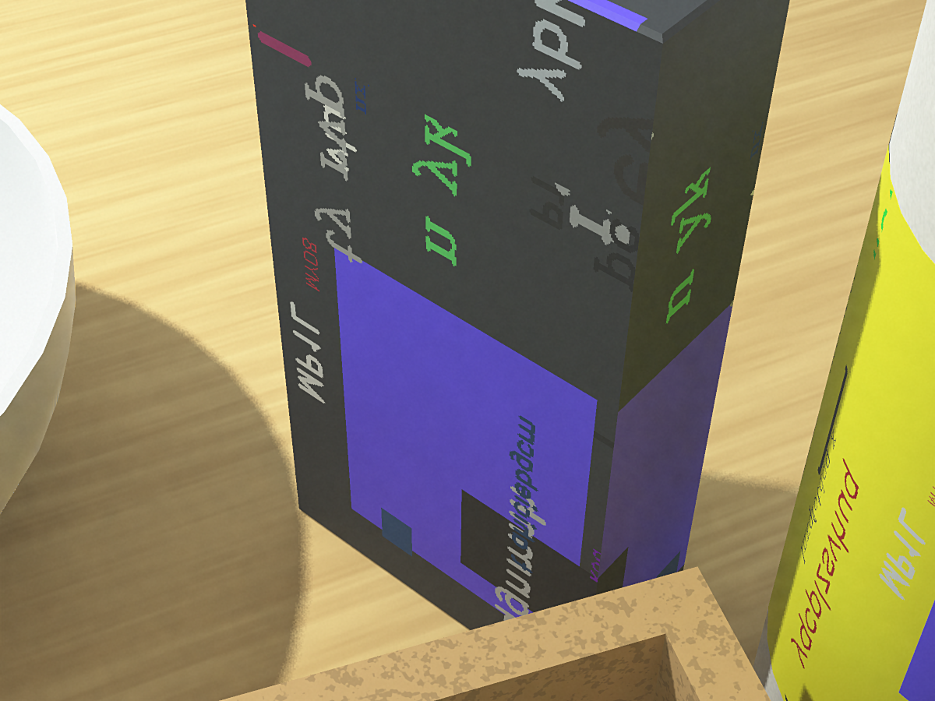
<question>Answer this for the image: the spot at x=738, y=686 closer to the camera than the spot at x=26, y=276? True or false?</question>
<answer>true</answer>
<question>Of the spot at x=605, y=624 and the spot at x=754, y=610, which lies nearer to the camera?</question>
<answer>spot at x=605, y=624</answer>
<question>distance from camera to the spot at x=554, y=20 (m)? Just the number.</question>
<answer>0.222</answer>
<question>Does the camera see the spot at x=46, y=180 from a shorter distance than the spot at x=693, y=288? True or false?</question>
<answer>false</answer>
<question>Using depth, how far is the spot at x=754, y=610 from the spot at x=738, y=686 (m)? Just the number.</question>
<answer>0.103</answer>
